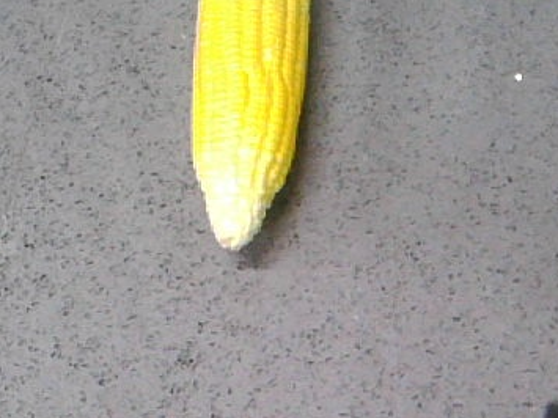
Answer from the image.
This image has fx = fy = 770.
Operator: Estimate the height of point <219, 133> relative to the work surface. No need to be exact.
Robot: It's 4 centimetres up.
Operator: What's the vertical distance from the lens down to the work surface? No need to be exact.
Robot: The camera is at 26 centimetres.
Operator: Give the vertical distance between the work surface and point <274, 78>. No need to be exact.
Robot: It's 4 centimetres up.
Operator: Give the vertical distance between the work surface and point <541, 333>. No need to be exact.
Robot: It's 0 centimetres up.
